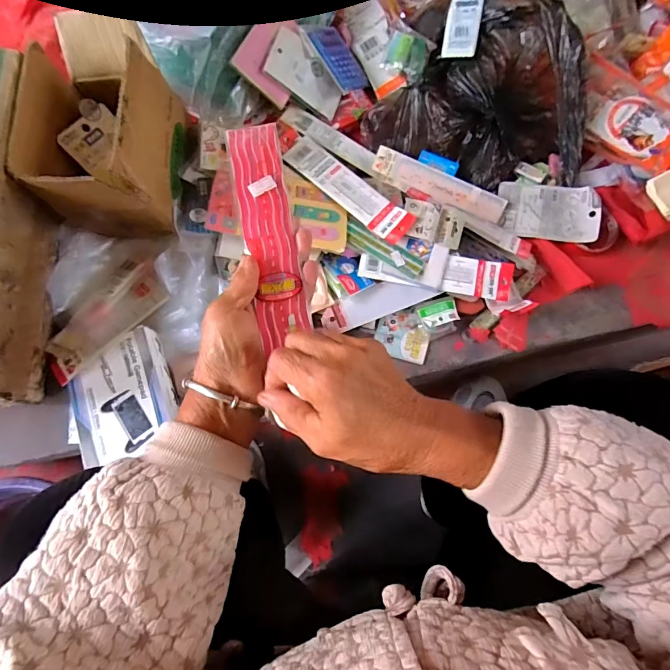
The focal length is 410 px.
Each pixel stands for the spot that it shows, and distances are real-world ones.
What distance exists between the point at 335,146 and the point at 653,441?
537 millimetres

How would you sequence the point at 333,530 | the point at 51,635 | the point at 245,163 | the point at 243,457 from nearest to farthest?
the point at 51,635
the point at 243,457
the point at 245,163
the point at 333,530

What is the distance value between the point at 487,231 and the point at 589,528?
1.500ft

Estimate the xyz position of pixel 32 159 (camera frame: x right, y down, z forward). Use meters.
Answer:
(-0.352, -0.204, 0.479)

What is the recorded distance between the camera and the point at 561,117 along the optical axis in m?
0.57

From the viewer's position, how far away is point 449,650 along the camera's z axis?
0.626 ft

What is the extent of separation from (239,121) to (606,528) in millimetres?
626

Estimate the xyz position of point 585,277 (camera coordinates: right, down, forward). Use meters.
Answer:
(0.354, -0.081, 0.582)

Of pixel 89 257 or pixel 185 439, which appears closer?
pixel 185 439

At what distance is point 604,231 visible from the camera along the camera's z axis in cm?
61.3

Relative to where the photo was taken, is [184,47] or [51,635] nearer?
[51,635]

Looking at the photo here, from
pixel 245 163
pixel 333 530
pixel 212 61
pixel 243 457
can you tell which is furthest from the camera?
pixel 333 530

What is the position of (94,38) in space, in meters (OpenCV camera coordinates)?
(-0.297, -0.366, 0.508)

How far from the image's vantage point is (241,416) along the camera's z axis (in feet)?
0.95

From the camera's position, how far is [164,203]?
1.703ft

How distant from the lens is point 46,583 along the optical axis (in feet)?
0.71

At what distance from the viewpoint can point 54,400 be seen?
0.55m

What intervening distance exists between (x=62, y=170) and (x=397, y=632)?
61.6cm

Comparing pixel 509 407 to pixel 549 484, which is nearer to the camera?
pixel 549 484

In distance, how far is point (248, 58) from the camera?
562mm

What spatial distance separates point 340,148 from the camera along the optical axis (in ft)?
2.01

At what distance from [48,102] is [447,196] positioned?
20.93 inches

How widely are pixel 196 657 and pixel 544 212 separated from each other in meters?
0.64
